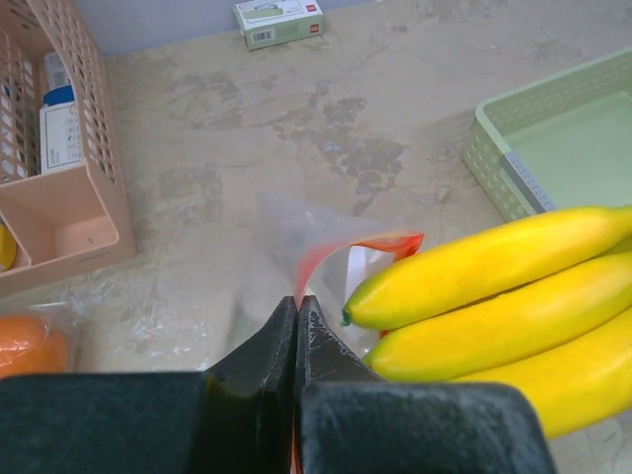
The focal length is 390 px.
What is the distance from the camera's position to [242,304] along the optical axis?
15.43 inches

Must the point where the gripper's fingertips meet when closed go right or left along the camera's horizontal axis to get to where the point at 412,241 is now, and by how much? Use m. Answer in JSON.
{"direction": "right", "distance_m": 0.059}

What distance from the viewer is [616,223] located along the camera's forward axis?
195 millimetres

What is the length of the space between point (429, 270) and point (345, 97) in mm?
371

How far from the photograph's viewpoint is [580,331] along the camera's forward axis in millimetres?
186

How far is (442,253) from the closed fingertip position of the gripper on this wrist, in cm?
9.2

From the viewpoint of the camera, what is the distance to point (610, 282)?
0.615ft

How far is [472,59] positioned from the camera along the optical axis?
0.538 m

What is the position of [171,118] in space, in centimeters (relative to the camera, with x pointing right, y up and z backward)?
(-19.0, 15.5, -48.4)

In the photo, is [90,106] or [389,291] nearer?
[389,291]

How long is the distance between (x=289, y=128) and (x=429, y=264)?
1.105 feet

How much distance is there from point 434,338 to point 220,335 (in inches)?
10.00

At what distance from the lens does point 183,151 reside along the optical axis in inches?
18.26

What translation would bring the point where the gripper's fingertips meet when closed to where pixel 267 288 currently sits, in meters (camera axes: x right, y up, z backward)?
(-0.048, -0.025, -0.251)

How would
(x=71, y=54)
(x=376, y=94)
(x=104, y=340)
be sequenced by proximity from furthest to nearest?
(x=376, y=94), (x=71, y=54), (x=104, y=340)

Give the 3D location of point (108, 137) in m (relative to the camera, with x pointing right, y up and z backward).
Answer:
(-0.248, 0.120, -0.443)

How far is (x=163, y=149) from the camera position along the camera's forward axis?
465mm

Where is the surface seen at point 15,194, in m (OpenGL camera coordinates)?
(-0.281, 0.043, -0.349)

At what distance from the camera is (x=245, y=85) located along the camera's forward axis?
0.508 meters

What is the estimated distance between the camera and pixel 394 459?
2.9 centimetres

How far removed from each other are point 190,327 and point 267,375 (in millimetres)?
334

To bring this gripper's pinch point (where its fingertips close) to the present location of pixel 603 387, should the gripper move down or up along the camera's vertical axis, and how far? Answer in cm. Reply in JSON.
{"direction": "down", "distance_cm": 4.1}

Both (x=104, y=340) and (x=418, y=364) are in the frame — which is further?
(x=104, y=340)

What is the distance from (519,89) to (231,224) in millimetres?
344

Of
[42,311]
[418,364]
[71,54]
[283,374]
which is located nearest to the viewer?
[283,374]

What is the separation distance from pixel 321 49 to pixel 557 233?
0.447 m

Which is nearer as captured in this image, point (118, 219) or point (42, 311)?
point (42, 311)
